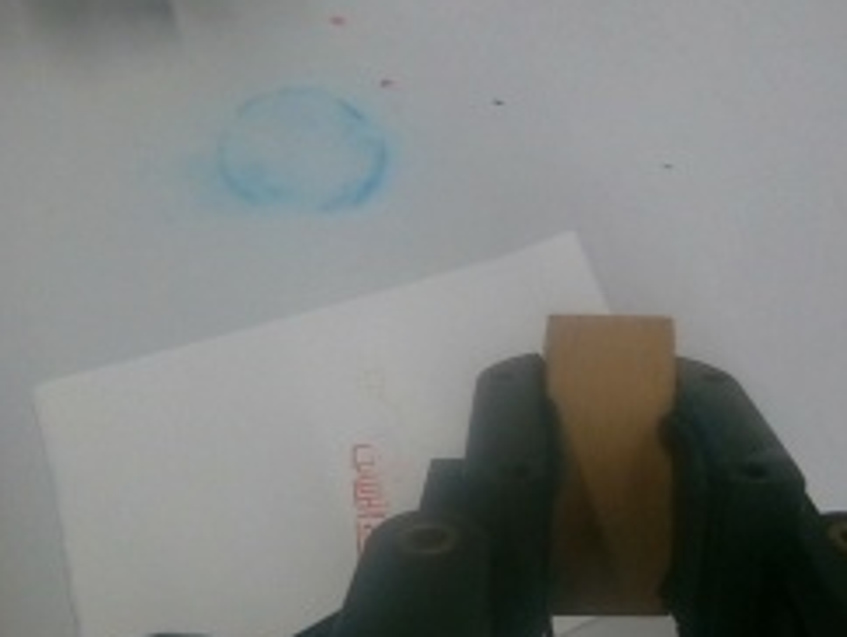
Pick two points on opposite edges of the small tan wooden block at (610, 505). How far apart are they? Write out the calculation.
True size ≈ 3.8 cm
Opposite edges: (610, 316), (610, 614)
Size in the image = 614 - 316 = 298 px
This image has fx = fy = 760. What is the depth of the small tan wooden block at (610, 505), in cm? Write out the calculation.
Depth = focal length * true size / size in the image = 760 * 3.8 / 298 = 9.7 cm
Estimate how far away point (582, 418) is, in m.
0.097
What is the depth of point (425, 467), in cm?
19.6
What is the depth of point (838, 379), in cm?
22.5
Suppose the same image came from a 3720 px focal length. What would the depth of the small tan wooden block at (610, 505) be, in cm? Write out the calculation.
Depth = focal length * true size / size in the image = 3720 * 3.8 / 298 = 47.4 cm
